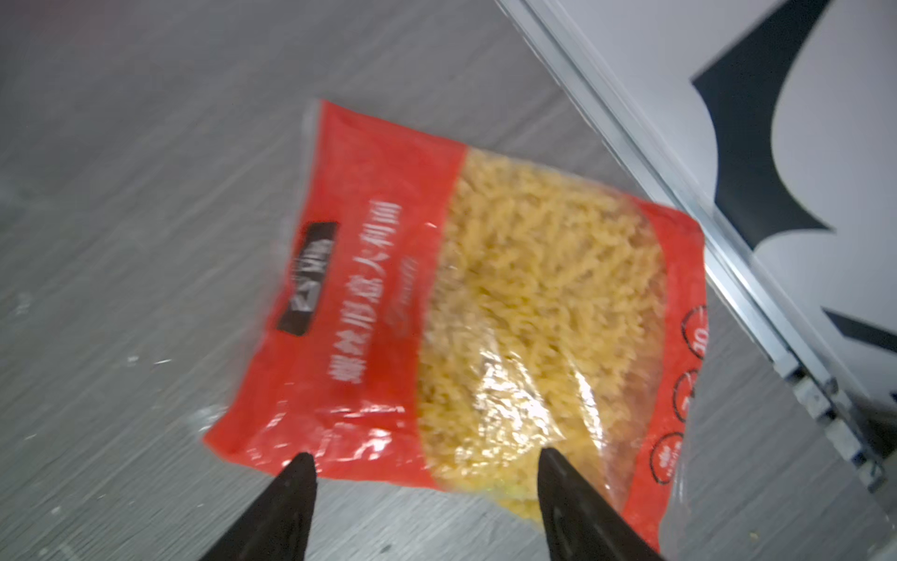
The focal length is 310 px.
fingers to the red bag @ (461, 300) how far
Options: 2.4 in | 5.0 in
Answer:
2.4 in
